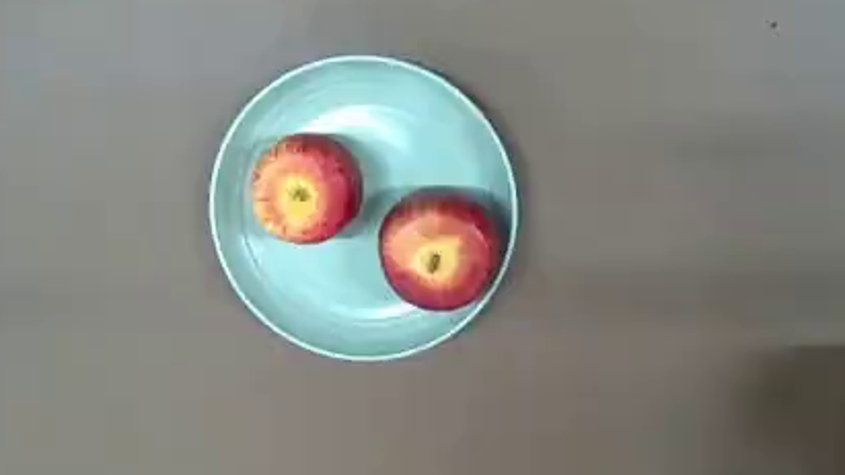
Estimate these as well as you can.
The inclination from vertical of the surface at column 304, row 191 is 87 deg.
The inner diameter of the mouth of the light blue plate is 18.8cm.
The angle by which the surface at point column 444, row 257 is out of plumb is 87 deg.
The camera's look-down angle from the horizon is 79 deg.
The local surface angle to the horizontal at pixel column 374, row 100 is 11 deg.
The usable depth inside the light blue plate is 1.4cm.
